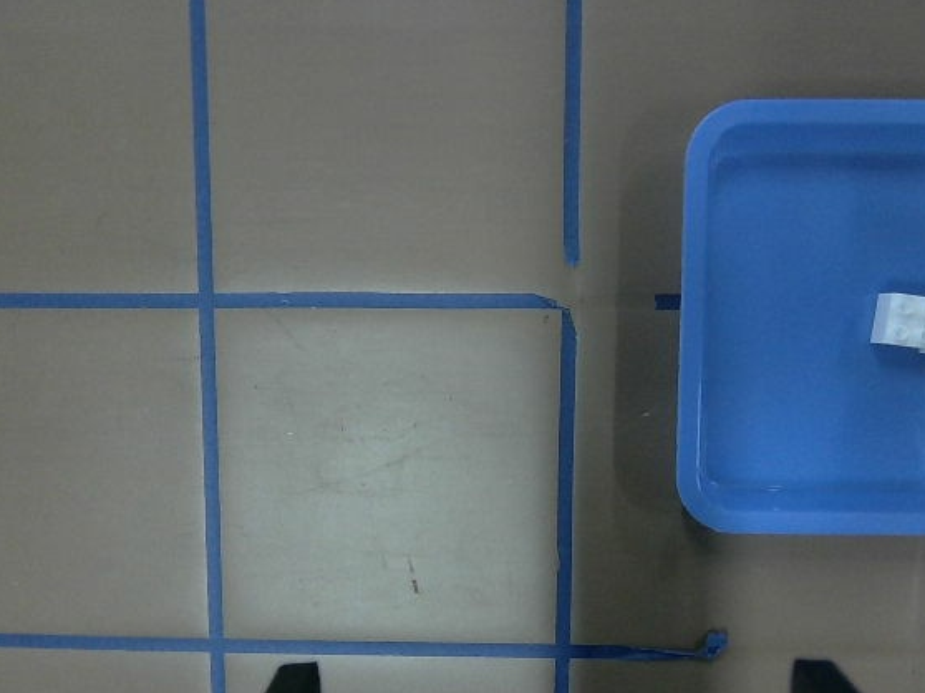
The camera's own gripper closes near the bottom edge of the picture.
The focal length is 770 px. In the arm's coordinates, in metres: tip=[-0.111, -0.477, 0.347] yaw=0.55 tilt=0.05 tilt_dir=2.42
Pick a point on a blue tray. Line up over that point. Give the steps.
Blue tray: at (824, 204)
Going straight down, the gripper lands at: (531, 445)
Offset right in the image ~ 0.191 m
Offset up in the image ~ 0.153 m
Image right, in the arm's axes = (cos(yaw), sin(yaw)) = (cos(0.55), sin(0.55)) = (0.853, 0.523)
Image up, in the arm's axes = (-sin(yaw), cos(yaw)) = (-0.523, 0.853)
Move = offset right * image right + offset up * image up = 0.191 * (0.853, 0.523) + 0.153 * (-0.523, 0.853) = (0.083, 0.230) m
New position = tip + move = (-0.111, -0.477) + (0.083, 0.230) = (-0.028, -0.247) m
Distance to move = sqrt(0.083**2 + 0.230**2) = 0.245 m
Lined up already (within 0.02 m)? 0.245 >= 0.02, so no
